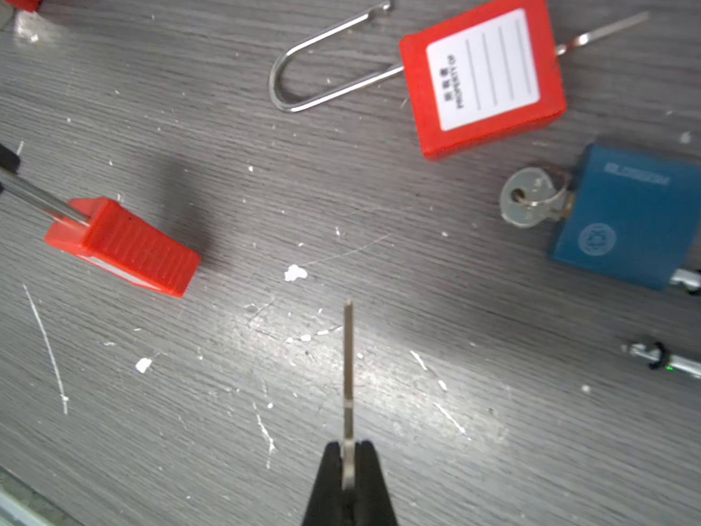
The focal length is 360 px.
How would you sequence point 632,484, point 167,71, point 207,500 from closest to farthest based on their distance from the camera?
point 632,484 < point 167,71 < point 207,500

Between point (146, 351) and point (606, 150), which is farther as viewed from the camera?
point (146, 351)

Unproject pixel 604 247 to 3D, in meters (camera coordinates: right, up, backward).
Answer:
(0.082, 0.005, -0.116)

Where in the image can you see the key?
(348, 364)

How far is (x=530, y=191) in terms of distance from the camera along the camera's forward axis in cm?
12.7

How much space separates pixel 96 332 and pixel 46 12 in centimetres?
16.6

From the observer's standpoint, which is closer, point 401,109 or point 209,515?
point 401,109

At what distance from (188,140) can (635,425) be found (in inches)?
8.58

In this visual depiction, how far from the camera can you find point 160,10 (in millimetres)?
169

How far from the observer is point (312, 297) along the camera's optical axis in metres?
0.163

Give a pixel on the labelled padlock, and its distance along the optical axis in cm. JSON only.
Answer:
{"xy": [483, 70], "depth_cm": 11.4}

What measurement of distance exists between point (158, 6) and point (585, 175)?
198 millimetres

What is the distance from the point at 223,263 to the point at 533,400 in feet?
0.481

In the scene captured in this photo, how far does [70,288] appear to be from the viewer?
0.207 meters

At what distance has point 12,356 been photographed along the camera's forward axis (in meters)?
0.230

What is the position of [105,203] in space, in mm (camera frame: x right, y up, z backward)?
(-91, 21, -132)

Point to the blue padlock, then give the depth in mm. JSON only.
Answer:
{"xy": [629, 214], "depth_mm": 113}

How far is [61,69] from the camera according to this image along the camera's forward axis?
191 millimetres

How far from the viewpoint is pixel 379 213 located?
0.150 metres

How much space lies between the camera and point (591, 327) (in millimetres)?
133
